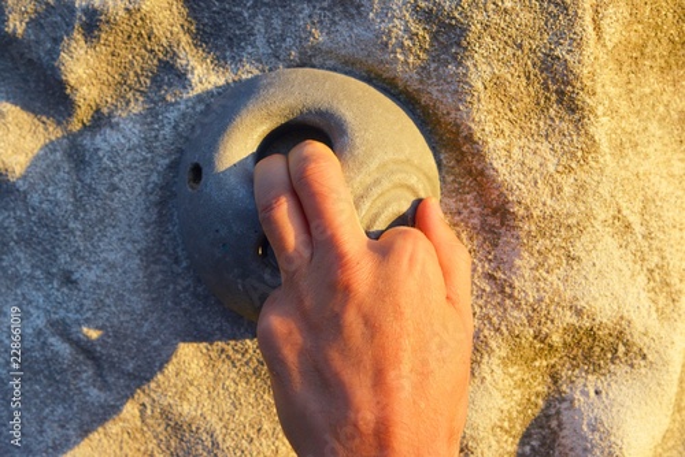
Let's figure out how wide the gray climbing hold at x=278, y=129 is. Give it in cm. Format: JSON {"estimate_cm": 12.2}
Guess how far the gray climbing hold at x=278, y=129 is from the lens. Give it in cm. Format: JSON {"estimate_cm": 47.3}
